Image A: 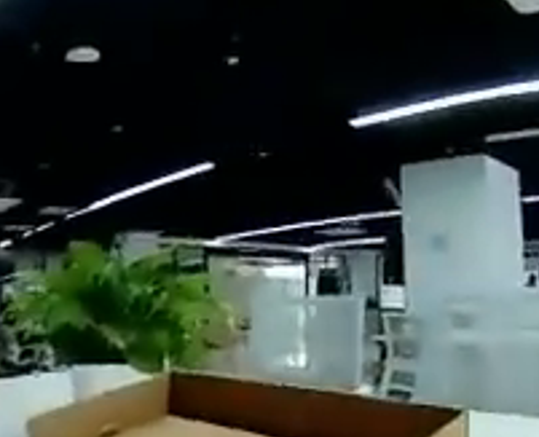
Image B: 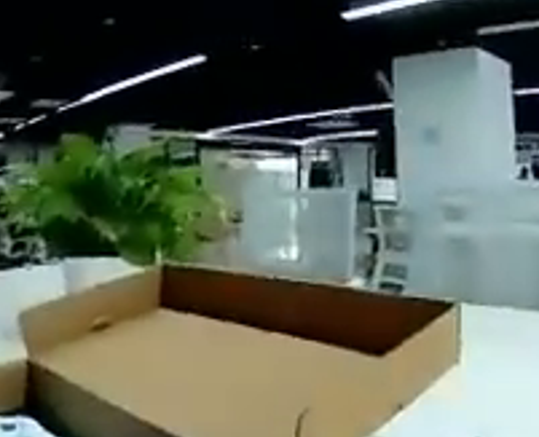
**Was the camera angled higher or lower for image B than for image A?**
Lower.

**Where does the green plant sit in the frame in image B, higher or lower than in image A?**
Higher.

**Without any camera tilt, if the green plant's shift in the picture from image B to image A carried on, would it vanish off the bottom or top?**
Bottom.

